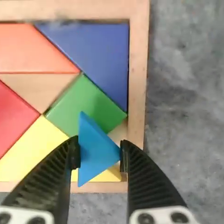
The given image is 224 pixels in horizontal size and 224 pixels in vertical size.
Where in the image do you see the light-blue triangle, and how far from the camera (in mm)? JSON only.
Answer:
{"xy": [92, 139], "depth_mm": 118}

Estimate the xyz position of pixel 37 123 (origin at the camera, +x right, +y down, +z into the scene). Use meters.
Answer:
(-0.049, 0.007, 0.137)

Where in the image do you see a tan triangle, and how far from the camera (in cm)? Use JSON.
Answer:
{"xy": [34, 91], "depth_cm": 12.8}

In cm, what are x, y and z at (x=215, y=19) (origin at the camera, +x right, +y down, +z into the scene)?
(5.7, -5.1, 11.8)

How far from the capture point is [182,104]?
13.6cm

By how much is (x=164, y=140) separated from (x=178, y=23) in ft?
0.241

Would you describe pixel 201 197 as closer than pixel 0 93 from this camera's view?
No

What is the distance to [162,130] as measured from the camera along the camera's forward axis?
143 millimetres

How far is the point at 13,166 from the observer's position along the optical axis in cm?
14.9

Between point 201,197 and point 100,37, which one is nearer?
point 100,37

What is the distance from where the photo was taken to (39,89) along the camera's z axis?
0.420 feet

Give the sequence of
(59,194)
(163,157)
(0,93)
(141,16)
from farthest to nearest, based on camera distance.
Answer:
(163,157) > (0,93) > (141,16) > (59,194)

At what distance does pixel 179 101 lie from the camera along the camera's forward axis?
0.135 metres

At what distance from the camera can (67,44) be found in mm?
120

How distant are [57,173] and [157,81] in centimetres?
7.8

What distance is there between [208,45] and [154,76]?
0.034 meters

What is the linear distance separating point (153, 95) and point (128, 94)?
0.055 feet

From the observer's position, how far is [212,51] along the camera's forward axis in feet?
0.408

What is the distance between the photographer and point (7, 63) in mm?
122
